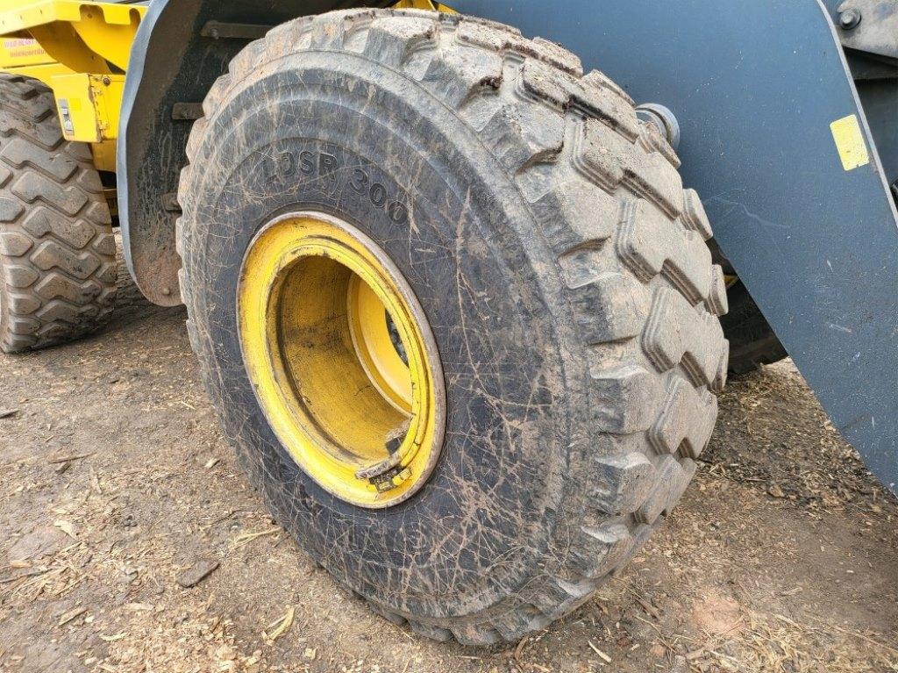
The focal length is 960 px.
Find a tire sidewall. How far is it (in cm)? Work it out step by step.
Position in the image: (456, 297)
Opposite edges: (303, 68), (496, 602)
Span in pixels = sqrt((496 - 303)**2 + (602 - 68)**2) = 568 px
Physical span ~ 127.3 cm
Distance = focal length * physical span / span in pixels = 960 * 127.3 / 568 = 215.2 cm
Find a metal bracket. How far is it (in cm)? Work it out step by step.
Position in the image: (233, 31)
Opposite edges: (200, 31), (273, 27)
Span in pixels = sqrt((273 - 200)**2 + (31 - 27)**2) = 73 px
Physical span ~ 22.0 cm
Distance = focal length * physical span / span in pixels = 960 * 22.0 / 73 = 289.3 cm
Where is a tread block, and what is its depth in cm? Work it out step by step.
Position in the image: (578, 96)
Opposite edges: (521, 70), (638, 125)
Span in pixels = sqrt((638 - 521)**2 + (125 - 70)**2) = 129 px
Physical span ~ 26.9 cm
Distance = focal length * physical span / span in pixels = 960 * 26.9 / 129 = 200.2 cm
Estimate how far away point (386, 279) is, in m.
2.210
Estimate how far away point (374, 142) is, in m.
2.085
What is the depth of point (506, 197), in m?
1.918
